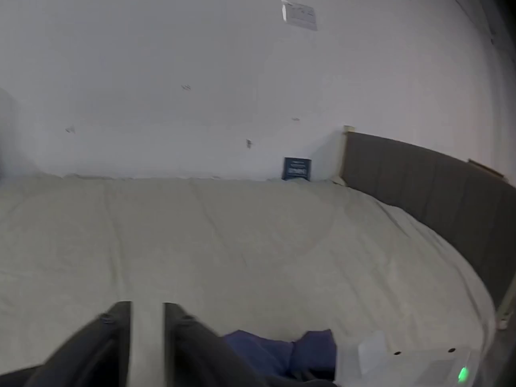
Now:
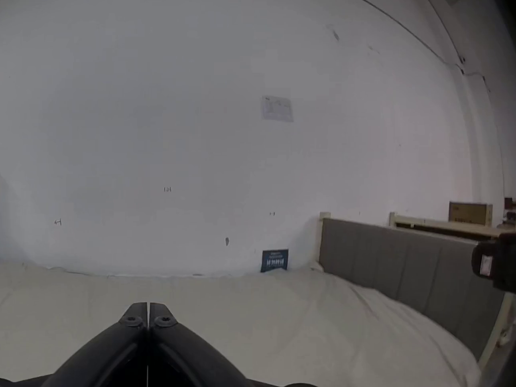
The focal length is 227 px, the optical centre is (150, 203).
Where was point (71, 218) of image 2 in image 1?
[84, 122]
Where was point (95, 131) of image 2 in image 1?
[105, 33]
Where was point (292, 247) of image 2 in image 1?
[315, 158]
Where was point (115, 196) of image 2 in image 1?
[130, 96]
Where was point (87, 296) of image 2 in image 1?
[104, 194]
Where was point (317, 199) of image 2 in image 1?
[341, 113]
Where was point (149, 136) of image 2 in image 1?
[163, 34]
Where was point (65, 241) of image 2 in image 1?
[78, 148]
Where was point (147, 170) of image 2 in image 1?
[162, 67]
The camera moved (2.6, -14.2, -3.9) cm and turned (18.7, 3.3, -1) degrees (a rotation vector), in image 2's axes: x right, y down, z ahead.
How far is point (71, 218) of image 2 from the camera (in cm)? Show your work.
Same point in image 1: (84, 122)
Lens distortion: too large to triangulate
Depth ~ 126.4 cm
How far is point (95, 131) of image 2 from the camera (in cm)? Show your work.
Same point in image 1: (105, 33)
Lens distortion: too large to triangulate
Depth ~ 123.6 cm
